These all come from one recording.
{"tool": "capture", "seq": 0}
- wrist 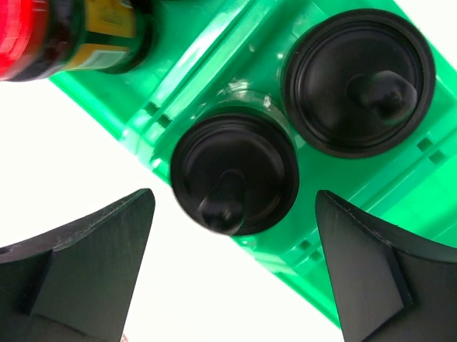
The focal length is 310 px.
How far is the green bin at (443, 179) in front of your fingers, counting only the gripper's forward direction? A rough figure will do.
approx. 0.06 metres
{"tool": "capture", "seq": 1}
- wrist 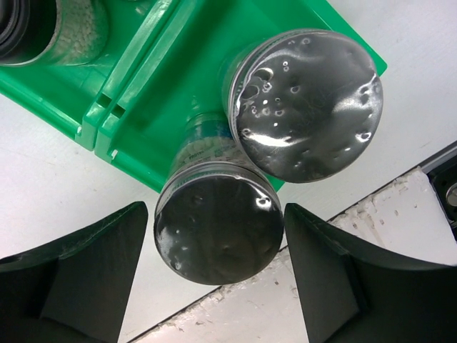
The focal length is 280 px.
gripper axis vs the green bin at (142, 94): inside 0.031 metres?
nope
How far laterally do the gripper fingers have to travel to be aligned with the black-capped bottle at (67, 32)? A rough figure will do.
0.08 metres to the left
